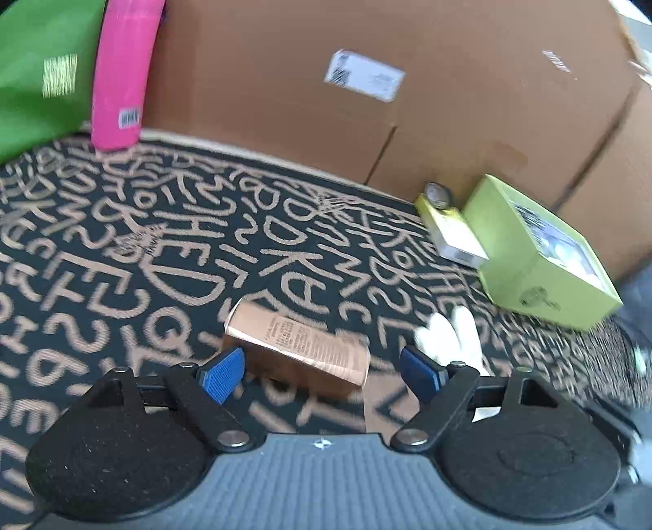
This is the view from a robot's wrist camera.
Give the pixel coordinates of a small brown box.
(298, 353)
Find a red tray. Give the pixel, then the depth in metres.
I can't answer that: there isn't a red tray in the photo.
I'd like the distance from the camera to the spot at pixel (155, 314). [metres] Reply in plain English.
Along the camera's viewing axis, the spot at pixel (155, 314) is 0.169 metres out.
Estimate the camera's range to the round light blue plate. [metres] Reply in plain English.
I don't see any round light blue plate in this image.
